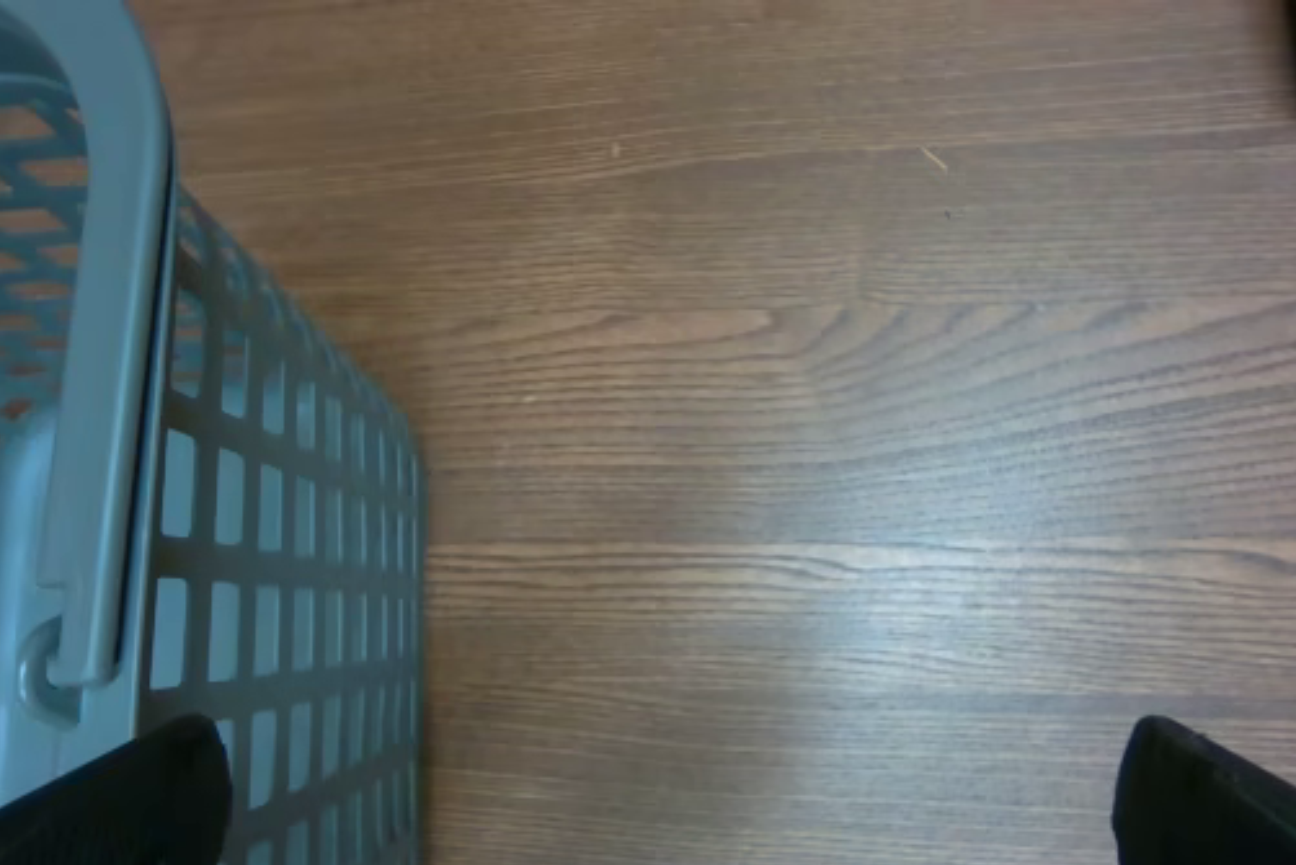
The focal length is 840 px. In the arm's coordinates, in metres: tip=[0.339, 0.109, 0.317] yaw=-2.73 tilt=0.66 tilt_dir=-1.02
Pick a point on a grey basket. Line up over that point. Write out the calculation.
Grey basket: pixel (130, 528)
Going straight down, the gripper lands at: (728, 669)
Offset right in the image ≈ -0.107 m
Offset up in the image ≈ 0.034 m
Image right, in the arm's axes = (cos(yaw), sin(yaw)) = (cos(-2.73), sin(-2.73)) = (-0.916, -0.400)
Image up, in the arm's axes = (-sin(yaw), cos(yaw)) = (0.400, -0.916)
Move = offset right · image right + offset up · image up = -0.107 · (-0.916, -0.400) + 0.034 · (0.400, -0.916) = (0.112, 0.012) m
Target = tip + move = (0.339, 0.109) + (0.112, 0.012) = (0.451, 0.121) m
Distance to move = √(0.112² + 0.012²) = 0.113 m
Lined up before the move (within 0.02 m)? 0.113 ≥ 0.02, so no
